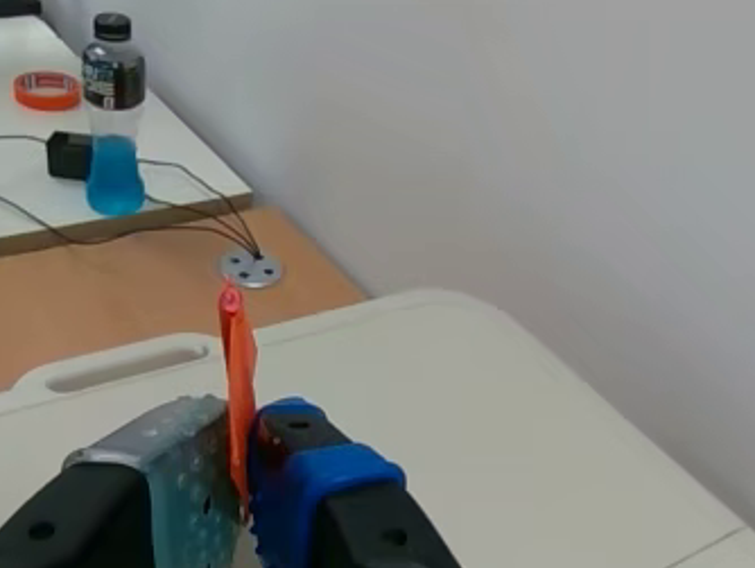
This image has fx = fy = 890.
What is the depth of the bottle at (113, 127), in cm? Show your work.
Physical span ≈ 21.8 cm
Opposite edges: (113, 14), (113, 213)
Span in the image = 213 - 14 = 199 px
Distance = focal length · physical span / span in the image = 890 · 21.8 / 199 = 97.5 cm
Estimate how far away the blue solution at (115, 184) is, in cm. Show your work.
Physical span ≈ 8.7 cm
Opposite edges: (115, 136), (115, 213)
Span in the image = 213 - 136 = 77 px
Distance = focal length · physical span / span in the image = 890 · 8.7 / 77 = 100.6 cm
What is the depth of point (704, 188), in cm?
62.6
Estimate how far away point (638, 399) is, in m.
0.726
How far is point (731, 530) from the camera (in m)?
0.515
